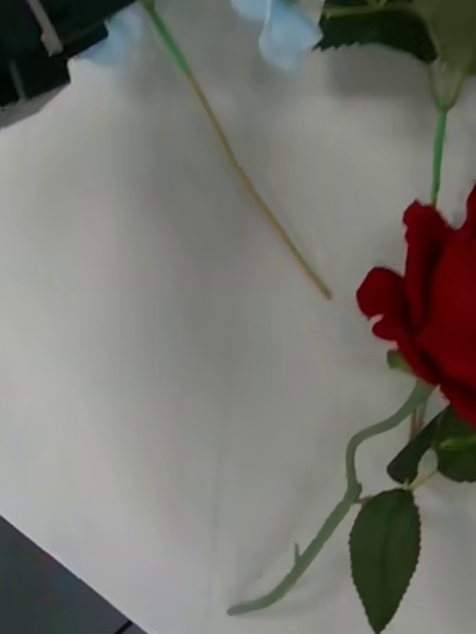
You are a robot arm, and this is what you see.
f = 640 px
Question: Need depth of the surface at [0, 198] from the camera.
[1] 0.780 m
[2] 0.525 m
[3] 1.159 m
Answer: [2]

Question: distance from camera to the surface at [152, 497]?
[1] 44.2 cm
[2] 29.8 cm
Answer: [1]

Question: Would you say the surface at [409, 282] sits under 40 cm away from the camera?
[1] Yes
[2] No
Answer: [1]

